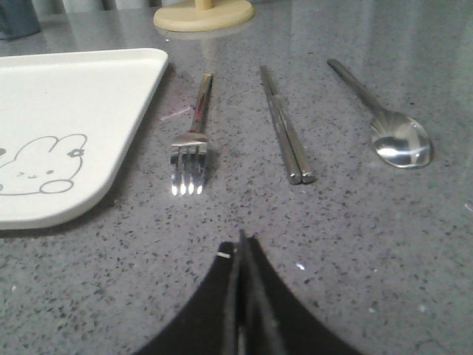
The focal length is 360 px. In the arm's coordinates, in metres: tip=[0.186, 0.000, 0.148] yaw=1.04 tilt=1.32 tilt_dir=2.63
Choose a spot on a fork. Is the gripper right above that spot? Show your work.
Fork: pixel (191, 144)
Where the gripper would land: (255, 341)
Offset right in the image ≈ -0.033 m
Offset up in the image ≈ 0.122 m
Image right, in the arm's axes = (cos(yaw), sin(yaw)) = (cos(1.04), sin(1.04)) = (0.506, 0.862)
Image up, in the arm's axes = (-sin(yaw), cos(yaw)) = (-0.862, 0.506)
Move = offset right · image right + offset up · image up = -0.033 · (0.506, 0.862) + 0.122 · (-0.862, 0.506) = (-0.122, 0.033) m
Goal = tip + move = (0.186, 0.000) + (-0.122, 0.033) = (0.064, 0.033) m
Distance to move = √((-0.122)² + 0.033²) = 0.126 m
Lined up (within 0.02 m)? 0.126 ≥ 0.02, so no
